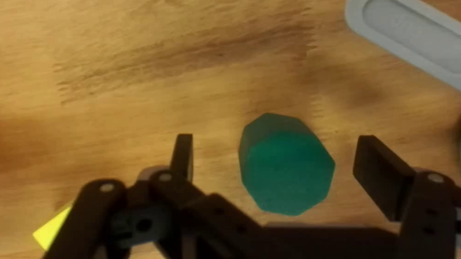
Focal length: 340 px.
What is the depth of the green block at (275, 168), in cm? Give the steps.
Real size ≈ 3.7 cm
Opposite edges: (246, 189), (318, 139)
Apparent size = √((318 - 246)² + (189 - 139)²) = 88 px
Depth = focal length × real size / apparent size = 340 × 3.7 / 88 = 14.3 cm
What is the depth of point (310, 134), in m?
0.148
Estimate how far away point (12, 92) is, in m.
0.181
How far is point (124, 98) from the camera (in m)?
0.179
